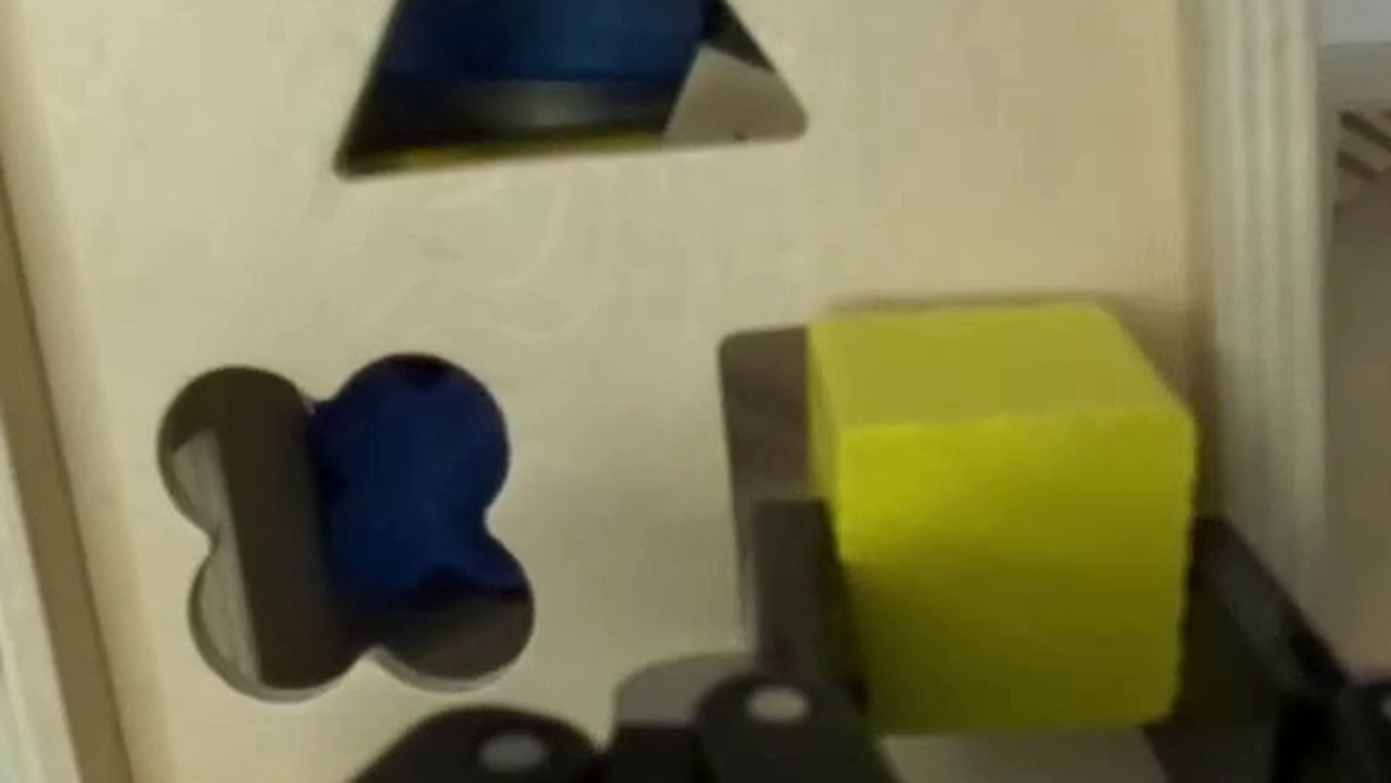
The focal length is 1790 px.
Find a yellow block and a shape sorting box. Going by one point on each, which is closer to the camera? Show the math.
Yellow block: pixel (1011, 567), depth ~ 15.7 cm
Shape sorting box: pixel (599, 262), depth ~ 18.4 cm
Compare the depths: 15.7 < 18.4
Answer: yellow block
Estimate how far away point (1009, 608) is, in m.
0.158
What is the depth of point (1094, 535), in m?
0.156
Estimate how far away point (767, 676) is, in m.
0.131
